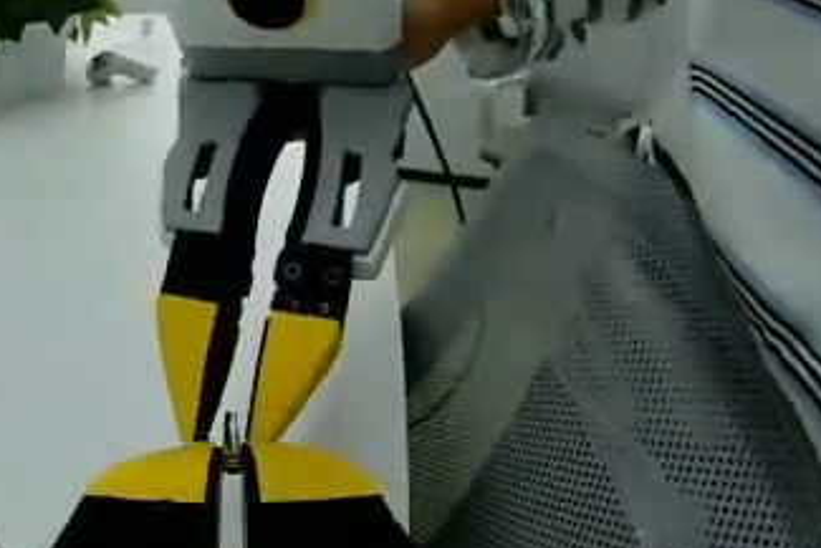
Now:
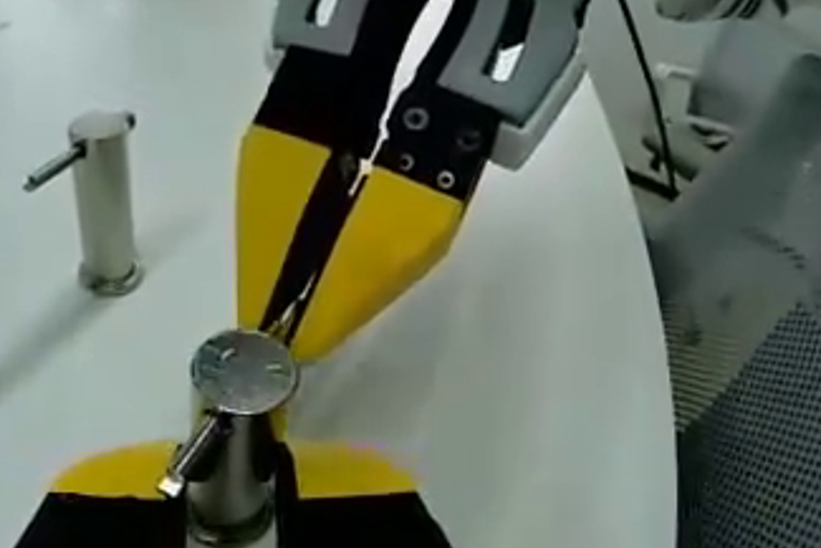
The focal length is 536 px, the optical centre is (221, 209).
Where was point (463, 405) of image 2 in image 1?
hidden
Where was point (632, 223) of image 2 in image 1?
[394, 301]
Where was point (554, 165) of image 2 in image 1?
hidden
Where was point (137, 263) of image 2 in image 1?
out of view
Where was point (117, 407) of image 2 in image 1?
out of view
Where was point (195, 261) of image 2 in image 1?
out of view
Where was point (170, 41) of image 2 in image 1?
out of view
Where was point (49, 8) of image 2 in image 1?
out of view
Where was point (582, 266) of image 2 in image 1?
hidden
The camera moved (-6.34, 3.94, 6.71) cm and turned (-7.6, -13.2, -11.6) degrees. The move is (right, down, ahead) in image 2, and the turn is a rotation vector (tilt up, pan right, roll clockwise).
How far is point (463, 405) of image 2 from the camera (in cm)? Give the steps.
Same point in image 1: hidden, so can't triangulate
Depth ≈ 15.8 cm
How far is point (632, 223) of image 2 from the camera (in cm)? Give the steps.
Same point in image 1: (394, 301)
Lens distortion: too large to triangulate
Depth ≈ 25.4 cm
